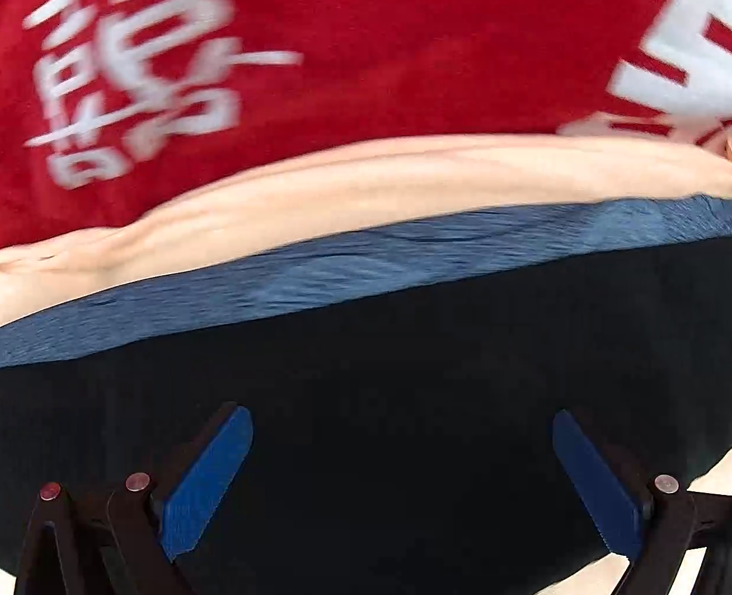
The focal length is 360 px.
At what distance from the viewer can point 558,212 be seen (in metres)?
0.173

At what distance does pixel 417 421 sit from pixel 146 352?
0.491 ft

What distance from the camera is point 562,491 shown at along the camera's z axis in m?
0.127

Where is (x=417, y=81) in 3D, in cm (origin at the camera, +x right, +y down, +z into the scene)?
(2.2, -10.1, 14.6)

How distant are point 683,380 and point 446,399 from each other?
13.8 centimetres

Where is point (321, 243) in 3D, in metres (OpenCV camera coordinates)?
(-0.022, -0.027, 0.179)

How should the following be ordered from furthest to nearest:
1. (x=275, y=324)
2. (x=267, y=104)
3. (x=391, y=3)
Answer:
(x=275, y=324) > (x=267, y=104) > (x=391, y=3)

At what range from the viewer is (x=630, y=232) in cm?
16.8

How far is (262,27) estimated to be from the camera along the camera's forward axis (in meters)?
0.109

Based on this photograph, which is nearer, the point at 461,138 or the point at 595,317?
the point at 595,317

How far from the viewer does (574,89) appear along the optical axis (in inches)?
5.82

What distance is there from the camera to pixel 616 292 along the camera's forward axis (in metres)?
0.155

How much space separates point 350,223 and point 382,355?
0.068 m

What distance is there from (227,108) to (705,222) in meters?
0.307

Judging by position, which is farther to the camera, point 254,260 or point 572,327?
point 254,260

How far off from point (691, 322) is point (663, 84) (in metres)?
0.146

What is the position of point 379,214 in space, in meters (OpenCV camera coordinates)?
(0.007, -0.042, 0.179)

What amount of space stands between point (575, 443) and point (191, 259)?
0.196 meters

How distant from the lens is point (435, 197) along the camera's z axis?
0.179 meters

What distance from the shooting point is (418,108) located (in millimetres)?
163

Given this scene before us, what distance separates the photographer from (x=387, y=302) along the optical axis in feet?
0.554

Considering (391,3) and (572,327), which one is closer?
(391,3)

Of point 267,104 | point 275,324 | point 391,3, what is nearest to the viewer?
point 391,3
